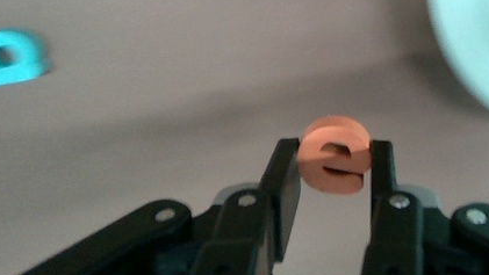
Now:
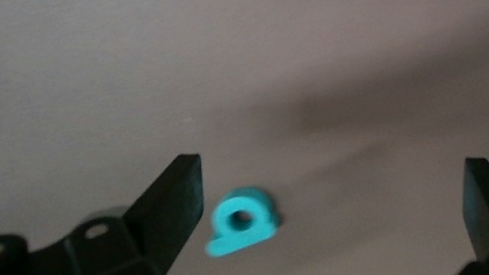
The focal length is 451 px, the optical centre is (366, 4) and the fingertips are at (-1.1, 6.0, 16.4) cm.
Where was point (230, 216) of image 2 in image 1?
out of view
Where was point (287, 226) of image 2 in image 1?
[54, 75]
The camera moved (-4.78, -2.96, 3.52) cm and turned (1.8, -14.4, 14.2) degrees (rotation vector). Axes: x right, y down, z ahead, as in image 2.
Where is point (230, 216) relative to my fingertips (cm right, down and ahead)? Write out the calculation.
In image 1: out of view, so can't triangulate
Estimated depth ≈ 20.0 cm
Right of the camera = (x - centre x) · depth / focal length = (230 - 366) · 20.0 / 451 = -6.0 cm
Down from the camera = (y - centre y) · depth / focal length = (216 - 4) · 20.0 / 451 = 9.4 cm
Offset = (right, down, depth) - fingertips = (-6.0, 9.4, 20.0) - (-1.1, 6.0, 16.4) = (-4.9, 3.4, 3.6) cm
Is that point where the fingertips would close? no
